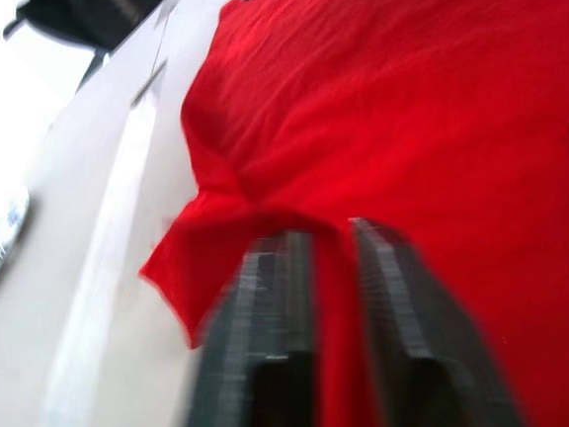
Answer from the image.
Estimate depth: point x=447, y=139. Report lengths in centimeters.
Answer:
13.5 centimeters.
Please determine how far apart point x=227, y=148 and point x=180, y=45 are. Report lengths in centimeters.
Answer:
24.6 centimeters.
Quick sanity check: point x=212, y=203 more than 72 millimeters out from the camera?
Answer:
Yes.
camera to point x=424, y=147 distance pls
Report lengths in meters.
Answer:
0.140 meters.
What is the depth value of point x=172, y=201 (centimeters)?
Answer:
23.1 centimeters.
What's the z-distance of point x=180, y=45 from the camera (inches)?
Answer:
16.4 inches.
